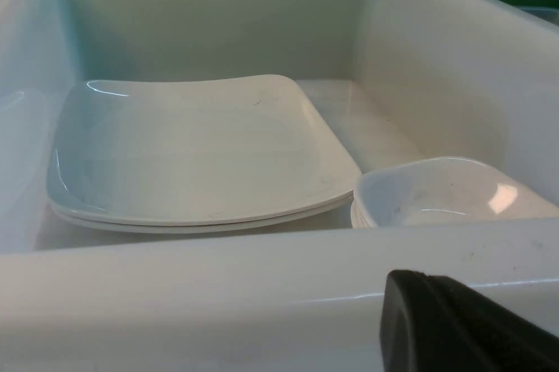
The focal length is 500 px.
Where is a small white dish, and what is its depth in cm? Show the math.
Position in the image: (213, 152)
Edges: (51, 156), (343, 147)
Size in the image = √((343 − 51)² + (156 − 147)²) = 292 px
True size ≈ 24.9 cm
Depth = focal length × true size ÷ size in the image = 500 × 24.9 ÷ 292 = 42.6 cm
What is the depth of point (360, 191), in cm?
33.4
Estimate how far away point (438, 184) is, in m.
0.36
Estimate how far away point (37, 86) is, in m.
0.41
